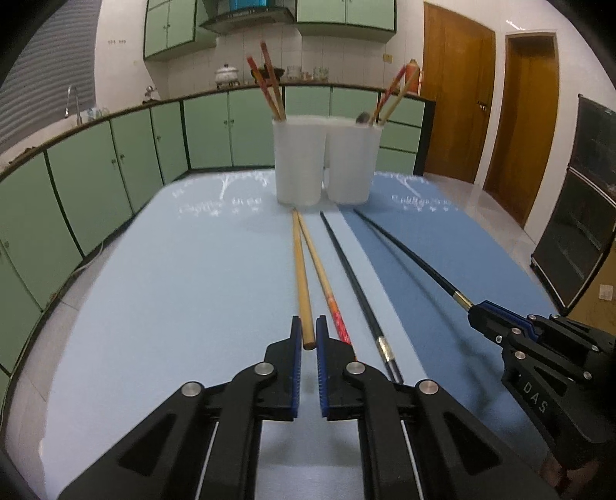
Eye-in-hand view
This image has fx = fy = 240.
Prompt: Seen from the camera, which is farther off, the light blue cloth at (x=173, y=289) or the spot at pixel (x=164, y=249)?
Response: The spot at pixel (x=164, y=249)

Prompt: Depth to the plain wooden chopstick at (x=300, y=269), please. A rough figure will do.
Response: 22 cm

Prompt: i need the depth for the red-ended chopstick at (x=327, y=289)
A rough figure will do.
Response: 21 cm

